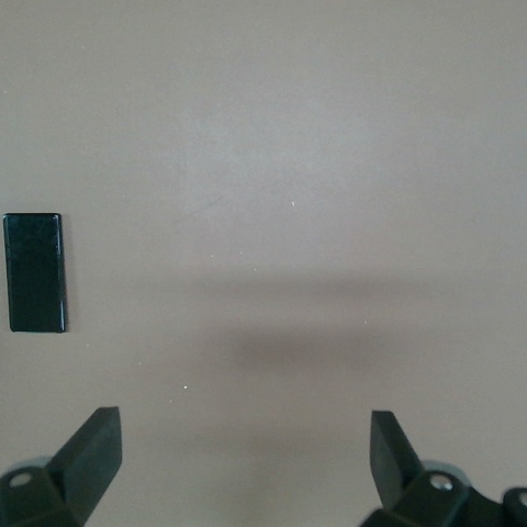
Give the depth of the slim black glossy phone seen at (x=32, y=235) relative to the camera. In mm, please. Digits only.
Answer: 548
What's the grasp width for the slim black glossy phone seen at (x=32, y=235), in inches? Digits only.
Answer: 3.0
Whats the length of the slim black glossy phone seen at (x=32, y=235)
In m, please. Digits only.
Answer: 0.157
